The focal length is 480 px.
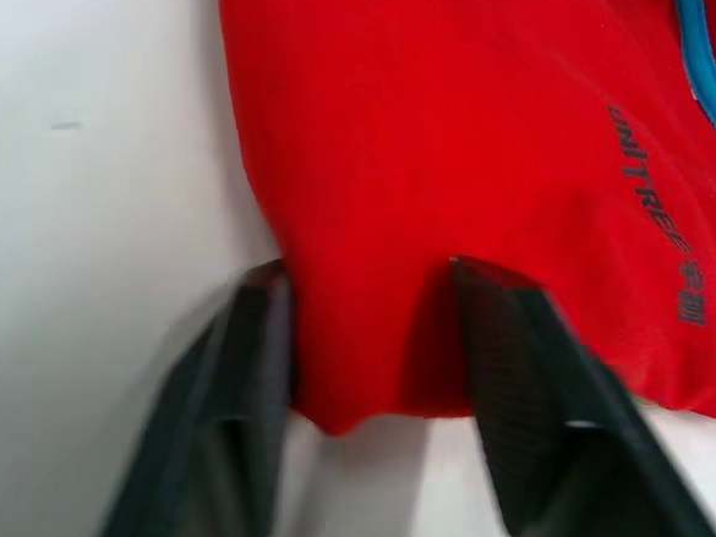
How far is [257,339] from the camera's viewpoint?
66 mm

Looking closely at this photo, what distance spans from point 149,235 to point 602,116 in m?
0.129

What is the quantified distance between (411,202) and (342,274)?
2.4 centimetres

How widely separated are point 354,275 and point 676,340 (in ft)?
0.284

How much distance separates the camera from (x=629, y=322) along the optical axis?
0.109m

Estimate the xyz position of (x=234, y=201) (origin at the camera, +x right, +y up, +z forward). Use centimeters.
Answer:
(-2.8, 1.5, 10.7)

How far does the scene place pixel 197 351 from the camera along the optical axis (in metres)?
0.066

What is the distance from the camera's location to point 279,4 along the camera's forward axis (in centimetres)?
10.6

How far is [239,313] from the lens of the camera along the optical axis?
0.070m

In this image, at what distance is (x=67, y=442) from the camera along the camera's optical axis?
0.248 feet

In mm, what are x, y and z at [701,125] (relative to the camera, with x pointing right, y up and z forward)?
(130, 54, 183)

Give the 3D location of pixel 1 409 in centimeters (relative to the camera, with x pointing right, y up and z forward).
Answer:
(-5.7, -2.2, 7.4)

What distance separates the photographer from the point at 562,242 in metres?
0.115

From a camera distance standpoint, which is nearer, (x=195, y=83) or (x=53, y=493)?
(x=53, y=493)

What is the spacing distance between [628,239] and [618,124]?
0.044 metres

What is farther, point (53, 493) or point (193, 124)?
point (193, 124)

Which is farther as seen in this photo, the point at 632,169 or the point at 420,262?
the point at 632,169

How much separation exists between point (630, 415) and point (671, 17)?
0.666 ft

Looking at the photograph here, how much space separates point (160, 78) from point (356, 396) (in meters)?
0.088

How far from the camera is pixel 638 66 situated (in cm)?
16.7

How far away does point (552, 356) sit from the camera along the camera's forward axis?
0.211 ft
